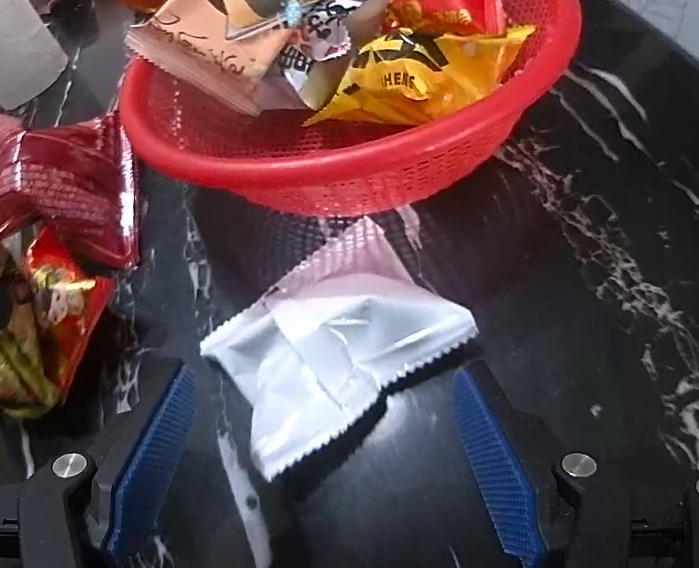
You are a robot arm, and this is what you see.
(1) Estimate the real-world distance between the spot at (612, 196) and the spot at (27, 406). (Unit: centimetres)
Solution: 23.1 cm
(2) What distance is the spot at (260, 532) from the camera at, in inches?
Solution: 5.2 in
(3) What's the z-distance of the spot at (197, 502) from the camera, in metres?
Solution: 0.141 m
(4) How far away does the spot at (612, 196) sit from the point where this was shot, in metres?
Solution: 0.158 m
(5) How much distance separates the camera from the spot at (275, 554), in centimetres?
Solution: 12.9 cm
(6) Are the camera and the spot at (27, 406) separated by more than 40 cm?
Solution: no
